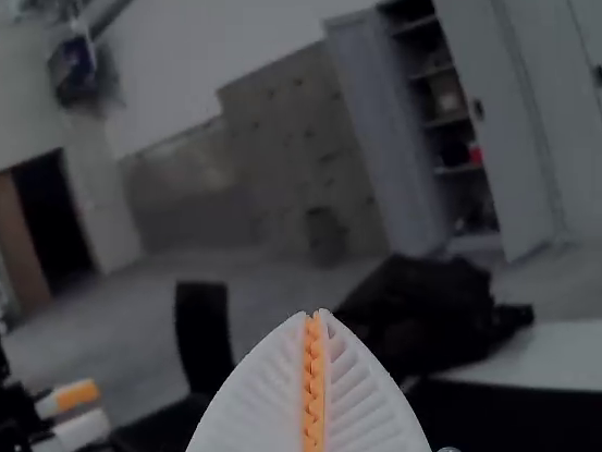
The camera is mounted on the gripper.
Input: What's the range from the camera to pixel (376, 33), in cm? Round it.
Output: 379cm.
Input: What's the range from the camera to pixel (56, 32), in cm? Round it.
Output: 613cm.
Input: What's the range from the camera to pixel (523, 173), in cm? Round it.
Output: 343cm.
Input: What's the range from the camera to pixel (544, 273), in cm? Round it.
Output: 323cm.
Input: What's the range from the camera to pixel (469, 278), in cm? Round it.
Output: 118cm.
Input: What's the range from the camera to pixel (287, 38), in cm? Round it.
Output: 427cm.
